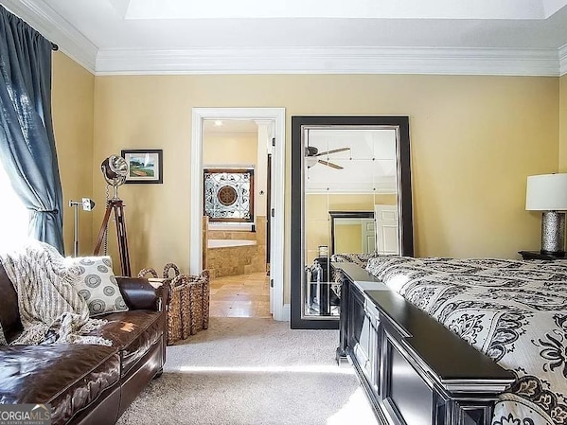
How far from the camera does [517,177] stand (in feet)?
12.3

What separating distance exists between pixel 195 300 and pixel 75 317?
146cm

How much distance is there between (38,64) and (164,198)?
1501mm

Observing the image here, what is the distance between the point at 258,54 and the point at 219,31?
476 millimetres

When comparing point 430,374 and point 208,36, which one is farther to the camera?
point 208,36

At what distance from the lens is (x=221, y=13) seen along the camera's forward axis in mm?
3135

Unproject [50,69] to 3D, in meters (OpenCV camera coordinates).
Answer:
(-1.79, -1.10, 3.04)

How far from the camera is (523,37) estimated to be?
339 centimetres

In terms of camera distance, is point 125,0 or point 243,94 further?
point 243,94

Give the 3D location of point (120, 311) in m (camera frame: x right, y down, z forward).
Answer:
(-0.98, 0.60, 2.37)

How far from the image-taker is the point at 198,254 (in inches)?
152

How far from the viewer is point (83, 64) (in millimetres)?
3674

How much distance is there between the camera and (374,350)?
1868mm

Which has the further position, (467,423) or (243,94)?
(243,94)

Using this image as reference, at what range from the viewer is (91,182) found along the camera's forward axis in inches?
152

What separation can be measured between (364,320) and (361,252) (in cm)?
161

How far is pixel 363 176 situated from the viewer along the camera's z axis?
3.72 metres

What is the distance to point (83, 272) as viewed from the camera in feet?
7.93

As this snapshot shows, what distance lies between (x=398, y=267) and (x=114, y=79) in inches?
131

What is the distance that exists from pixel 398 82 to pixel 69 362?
3493mm

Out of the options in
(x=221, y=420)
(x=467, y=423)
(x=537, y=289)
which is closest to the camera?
(x=467, y=423)

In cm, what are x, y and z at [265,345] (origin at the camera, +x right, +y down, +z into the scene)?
(-14, 107, 313)

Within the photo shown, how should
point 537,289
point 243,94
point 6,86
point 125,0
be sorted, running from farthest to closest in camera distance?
point 243,94 → point 125,0 → point 6,86 → point 537,289
